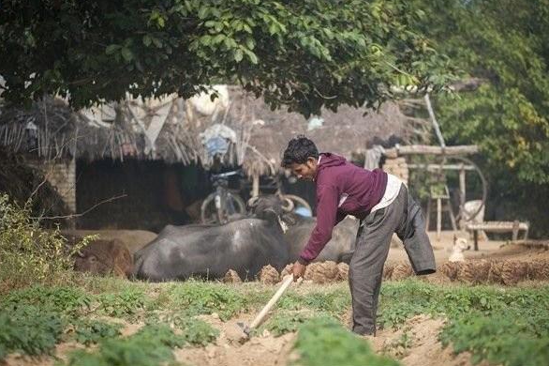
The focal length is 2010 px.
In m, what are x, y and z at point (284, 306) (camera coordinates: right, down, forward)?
(0.09, 1.07, 17.44)

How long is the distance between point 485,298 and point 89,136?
21279 millimetres

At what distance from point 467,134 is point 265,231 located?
1952cm

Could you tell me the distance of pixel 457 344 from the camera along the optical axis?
12930 millimetres

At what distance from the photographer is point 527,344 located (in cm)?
1123

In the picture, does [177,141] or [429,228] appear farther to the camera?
[429,228]

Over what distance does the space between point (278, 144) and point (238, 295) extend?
23.5 m

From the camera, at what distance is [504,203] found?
50216mm

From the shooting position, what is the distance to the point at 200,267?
83.9 feet

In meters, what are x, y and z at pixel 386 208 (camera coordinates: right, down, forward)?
(0.89, 0.21, 16.05)

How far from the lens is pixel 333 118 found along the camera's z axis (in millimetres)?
43467

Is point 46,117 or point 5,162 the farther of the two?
point 46,117

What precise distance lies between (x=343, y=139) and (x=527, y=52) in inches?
184

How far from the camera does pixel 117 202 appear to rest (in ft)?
137

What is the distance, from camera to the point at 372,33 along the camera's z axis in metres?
25.3

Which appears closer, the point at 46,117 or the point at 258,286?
the point at 258,286

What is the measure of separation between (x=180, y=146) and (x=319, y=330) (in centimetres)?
2861

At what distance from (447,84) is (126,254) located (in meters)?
4.73

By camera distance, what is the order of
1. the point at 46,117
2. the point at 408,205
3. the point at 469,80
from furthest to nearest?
the point at 469,80
the point at 46,117
the point at 408,205

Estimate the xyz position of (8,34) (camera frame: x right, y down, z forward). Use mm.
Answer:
(-3237, -1810, 24485)

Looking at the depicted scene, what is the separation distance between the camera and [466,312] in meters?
16.2

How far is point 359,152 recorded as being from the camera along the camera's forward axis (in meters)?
42.5

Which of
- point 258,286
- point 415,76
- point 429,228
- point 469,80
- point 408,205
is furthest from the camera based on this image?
point 429,228
